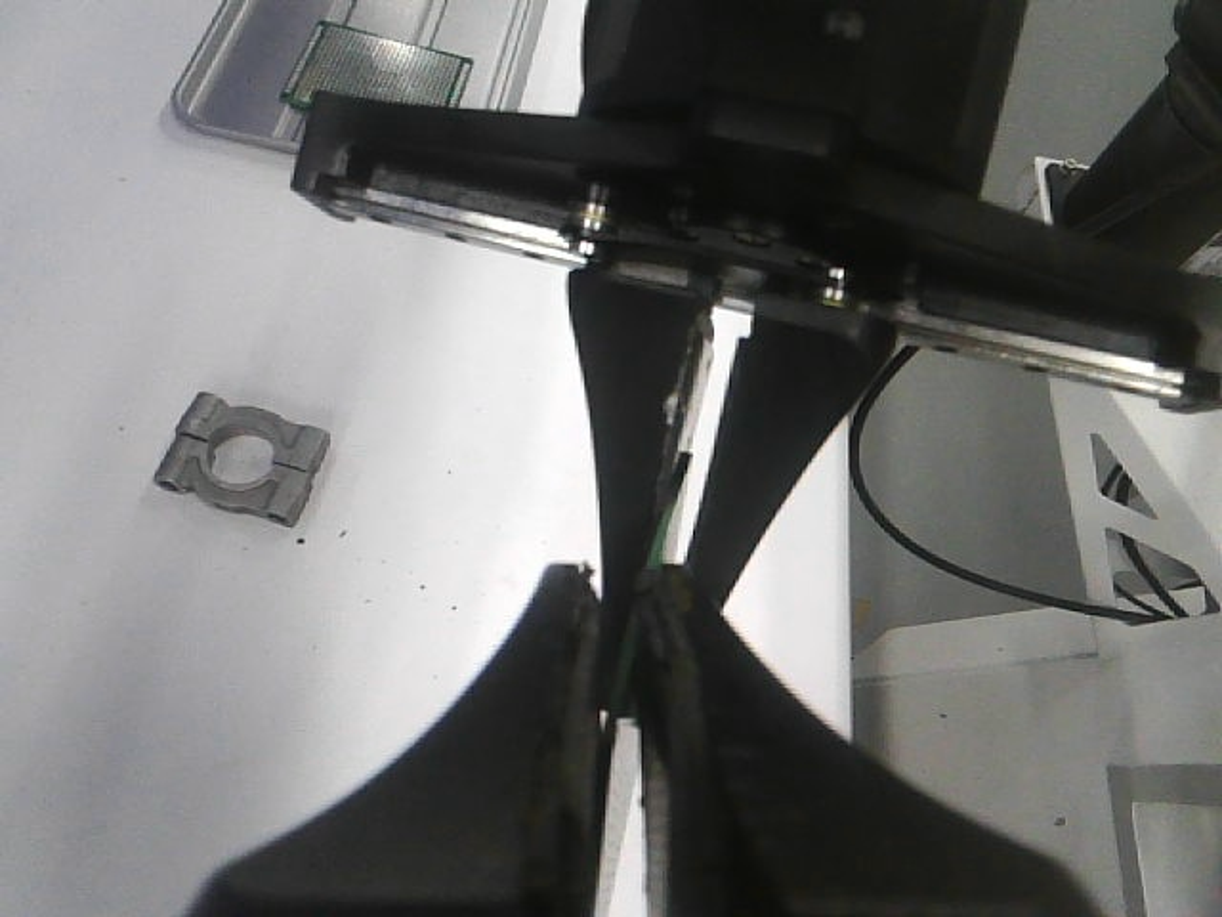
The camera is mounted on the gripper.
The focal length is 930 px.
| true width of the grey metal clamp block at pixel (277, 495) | 5.4 cm |
